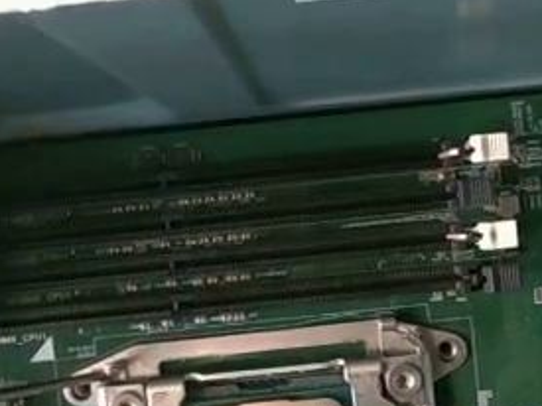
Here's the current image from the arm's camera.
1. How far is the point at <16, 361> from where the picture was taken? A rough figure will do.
0.20 metres.
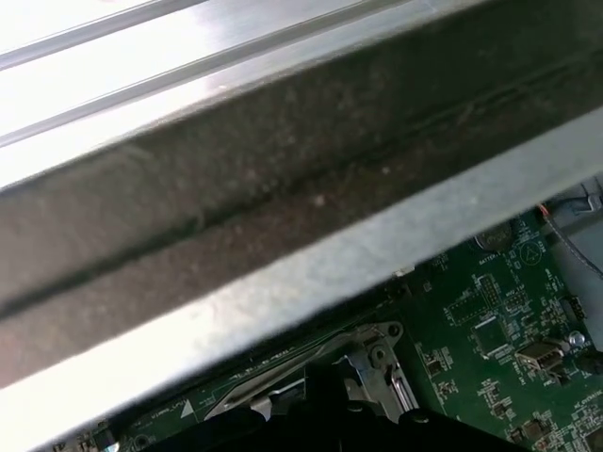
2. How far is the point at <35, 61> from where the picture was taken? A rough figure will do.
0.19 metres.
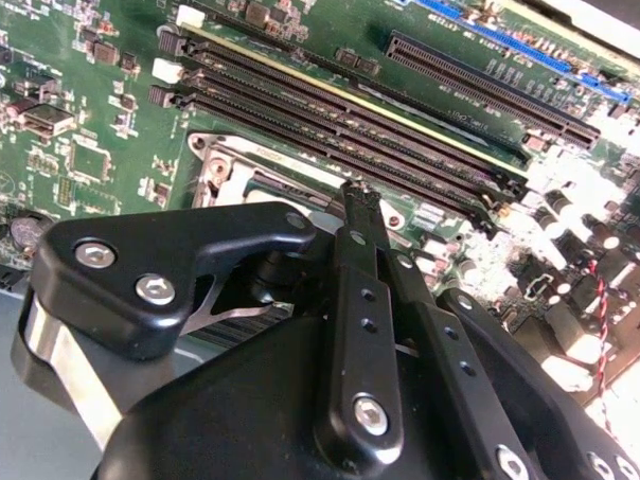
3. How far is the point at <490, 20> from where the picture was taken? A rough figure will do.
0.11 metres.
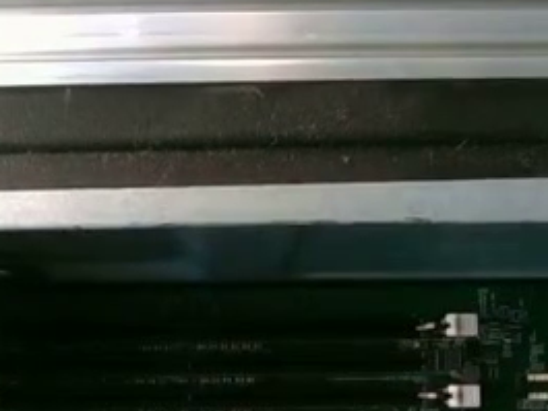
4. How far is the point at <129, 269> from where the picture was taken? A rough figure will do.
0.24 metres.
